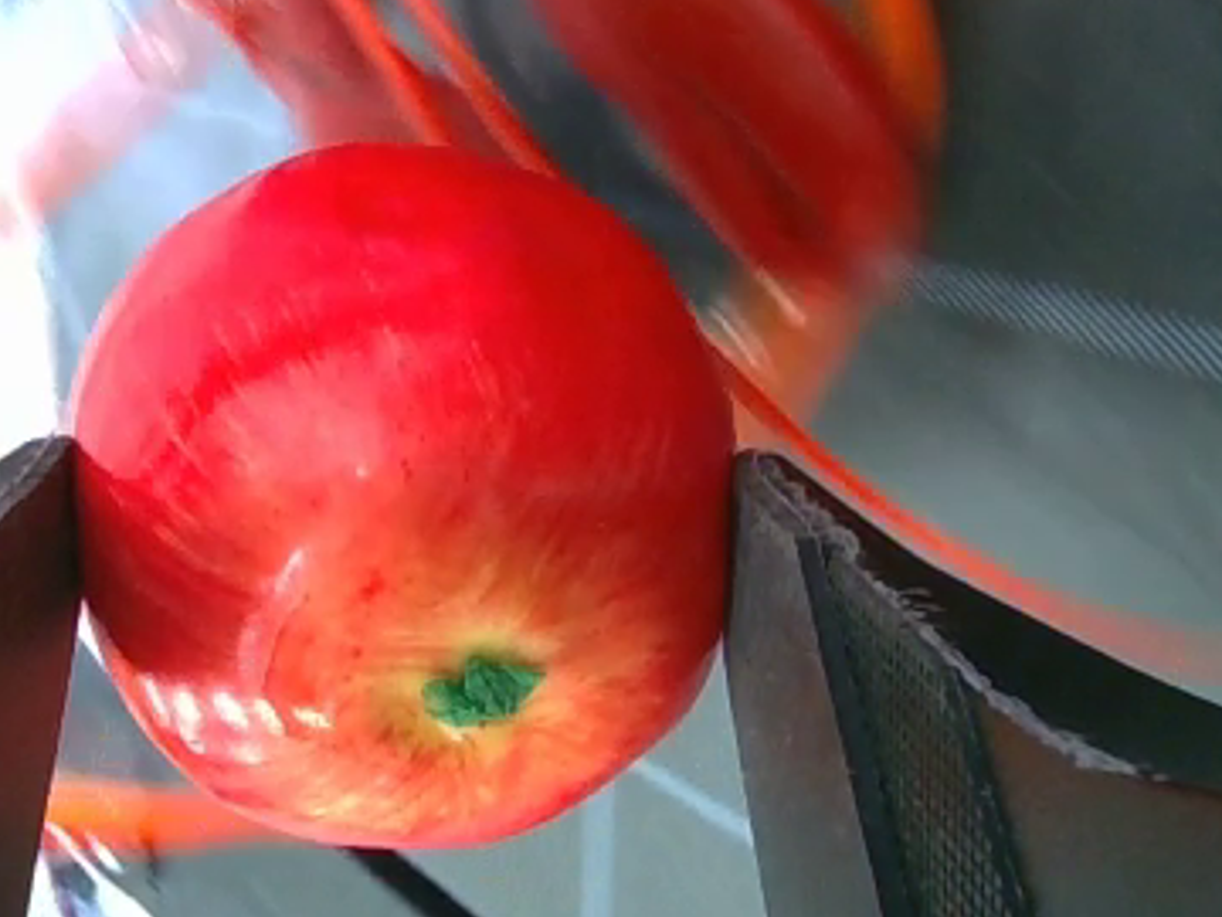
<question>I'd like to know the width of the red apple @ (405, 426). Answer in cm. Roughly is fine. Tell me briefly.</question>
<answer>From the image, the width of the red apple @ (405, 426) is estimated at 7 centimetres.</answer>
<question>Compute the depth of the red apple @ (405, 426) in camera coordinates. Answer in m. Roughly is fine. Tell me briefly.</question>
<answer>The estimated depth of the red apple @ (405, 426) from the camera is 0.12 metres.</answer>
